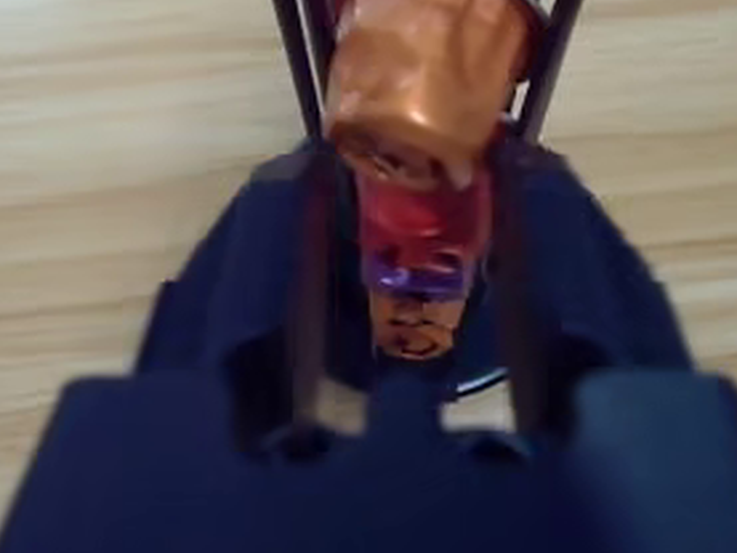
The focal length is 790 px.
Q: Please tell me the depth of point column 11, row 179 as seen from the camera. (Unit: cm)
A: I'd estimate 28.6 cm.
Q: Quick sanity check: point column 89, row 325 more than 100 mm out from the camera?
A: yes
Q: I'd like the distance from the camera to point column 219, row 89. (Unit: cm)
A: It's 29.4 cm away.
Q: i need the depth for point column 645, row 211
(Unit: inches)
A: I'd say 11.0 in.
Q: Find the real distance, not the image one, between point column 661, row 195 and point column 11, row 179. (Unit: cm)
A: Just about 23.3 cm.
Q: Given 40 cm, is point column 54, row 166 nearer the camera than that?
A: yes
